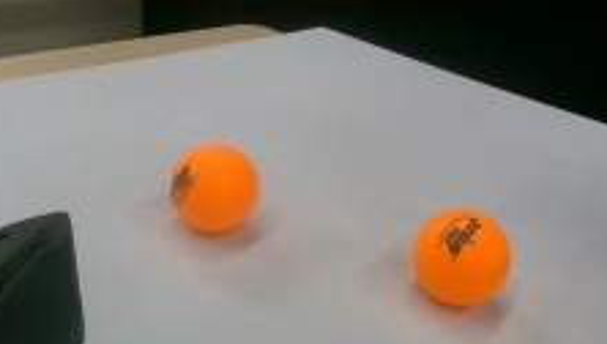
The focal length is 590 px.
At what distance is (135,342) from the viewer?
0.205 metres

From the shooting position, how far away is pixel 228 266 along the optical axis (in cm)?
25.1

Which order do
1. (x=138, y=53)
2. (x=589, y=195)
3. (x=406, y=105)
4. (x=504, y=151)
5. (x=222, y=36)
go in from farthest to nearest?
(x=222, y=36) → (x=138, y=53) → (x=406, y=105) → (x=504, y=151) → (x=589, y=195)

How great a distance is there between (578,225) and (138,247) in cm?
23.8

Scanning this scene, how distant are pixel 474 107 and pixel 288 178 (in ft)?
0.700

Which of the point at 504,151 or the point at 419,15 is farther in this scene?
the point at 419,15

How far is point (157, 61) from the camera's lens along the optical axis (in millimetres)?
469

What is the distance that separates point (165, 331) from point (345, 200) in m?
0.134

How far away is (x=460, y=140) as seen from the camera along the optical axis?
1.360 feet

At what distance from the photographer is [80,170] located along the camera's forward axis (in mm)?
303

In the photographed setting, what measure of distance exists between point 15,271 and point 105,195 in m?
0.227

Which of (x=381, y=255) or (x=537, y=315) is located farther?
(x=381, y=255)

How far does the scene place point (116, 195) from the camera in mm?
287

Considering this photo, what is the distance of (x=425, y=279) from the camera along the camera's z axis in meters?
0.239

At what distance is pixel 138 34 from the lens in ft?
5.812

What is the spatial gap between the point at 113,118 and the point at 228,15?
1.152 m

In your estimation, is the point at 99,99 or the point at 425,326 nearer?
the point at 425,326

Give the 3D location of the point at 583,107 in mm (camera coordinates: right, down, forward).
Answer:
(397, -91, 845)

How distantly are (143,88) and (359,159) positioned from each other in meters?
0.163

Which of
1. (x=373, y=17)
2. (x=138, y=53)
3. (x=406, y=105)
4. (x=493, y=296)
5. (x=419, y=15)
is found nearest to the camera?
(x=493, y=296)

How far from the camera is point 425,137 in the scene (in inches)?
16.07

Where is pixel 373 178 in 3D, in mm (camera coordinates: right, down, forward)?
(40, 4, 343)

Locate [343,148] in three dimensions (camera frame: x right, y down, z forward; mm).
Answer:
(25, -14, 374)
